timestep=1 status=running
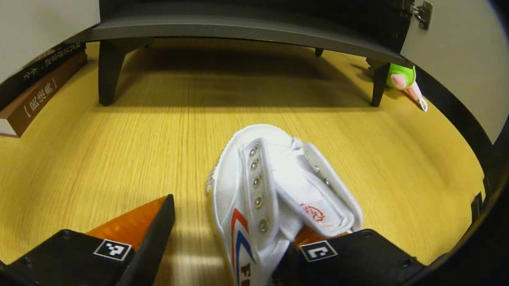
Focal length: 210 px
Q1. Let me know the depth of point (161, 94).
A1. Point (161, 94) sits about 25.1 cm away.

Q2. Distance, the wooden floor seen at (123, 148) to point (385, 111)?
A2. Roughly 43.0 cm.

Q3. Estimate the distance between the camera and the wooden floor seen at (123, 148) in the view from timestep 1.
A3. 18.0 cm, roughly.

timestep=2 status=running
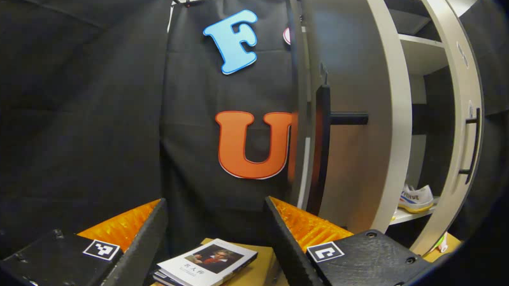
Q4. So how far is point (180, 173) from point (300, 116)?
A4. ~66.8 cm

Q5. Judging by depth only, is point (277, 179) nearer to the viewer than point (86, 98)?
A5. no

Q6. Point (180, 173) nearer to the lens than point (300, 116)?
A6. no

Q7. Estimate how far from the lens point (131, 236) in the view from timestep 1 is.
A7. 8.6 cm, roughly.

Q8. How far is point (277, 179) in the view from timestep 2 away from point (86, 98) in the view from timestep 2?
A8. Close to 74.8 cm.

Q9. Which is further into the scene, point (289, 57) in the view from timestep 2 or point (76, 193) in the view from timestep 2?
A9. Point (289, 57) in the view from timestep 2 is the more distant one.

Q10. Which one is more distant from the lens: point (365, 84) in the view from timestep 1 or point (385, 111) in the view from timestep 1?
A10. Point (365, 84) in the view from timestep 1, it's more distant.

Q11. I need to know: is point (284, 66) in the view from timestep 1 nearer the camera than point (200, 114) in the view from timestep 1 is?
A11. no

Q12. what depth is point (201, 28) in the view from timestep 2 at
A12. That's 80.1 cm.

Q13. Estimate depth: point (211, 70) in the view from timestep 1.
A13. It's 32.0 cm away.

